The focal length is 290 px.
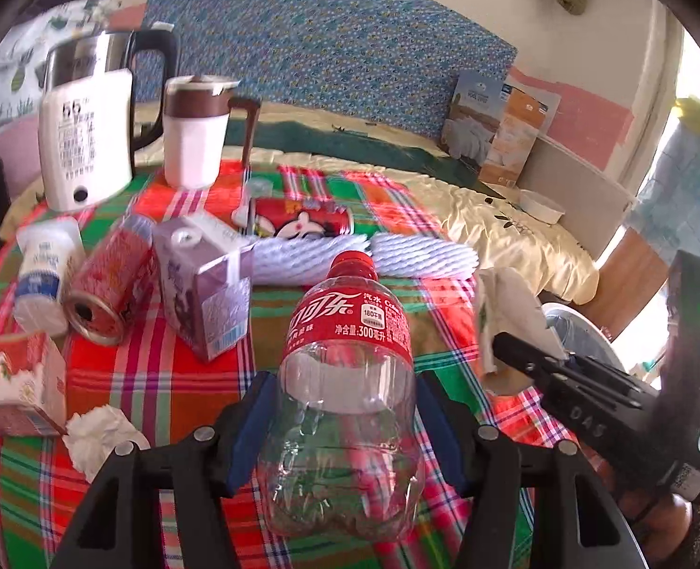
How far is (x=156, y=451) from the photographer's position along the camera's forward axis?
0.062 meters

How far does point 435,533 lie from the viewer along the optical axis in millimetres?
110

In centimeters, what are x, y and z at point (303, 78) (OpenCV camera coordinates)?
(-21.7, -99.5, 112.0)

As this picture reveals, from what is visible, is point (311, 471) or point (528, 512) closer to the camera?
point (311, 471)

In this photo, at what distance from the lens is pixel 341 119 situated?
1.234 meters

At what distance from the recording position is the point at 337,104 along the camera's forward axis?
1252 millimetres

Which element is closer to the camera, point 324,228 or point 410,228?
point 324,228

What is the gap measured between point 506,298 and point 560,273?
0.852 metres

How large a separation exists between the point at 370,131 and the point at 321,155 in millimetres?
608

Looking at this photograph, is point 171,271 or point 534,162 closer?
point 171,271

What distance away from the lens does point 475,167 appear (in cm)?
122.0

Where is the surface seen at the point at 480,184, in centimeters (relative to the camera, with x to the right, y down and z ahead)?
(57.0, -44.6, 112.9)

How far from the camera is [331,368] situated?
10.0 cm

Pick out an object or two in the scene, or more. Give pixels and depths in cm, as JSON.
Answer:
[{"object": "empty plastic bottle", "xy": [346, 372], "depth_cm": 9.9}]

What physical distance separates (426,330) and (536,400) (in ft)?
0.406

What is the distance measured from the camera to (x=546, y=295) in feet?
3.193

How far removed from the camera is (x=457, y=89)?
1205 millimetres

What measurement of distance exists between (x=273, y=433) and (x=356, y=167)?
2.537 ft
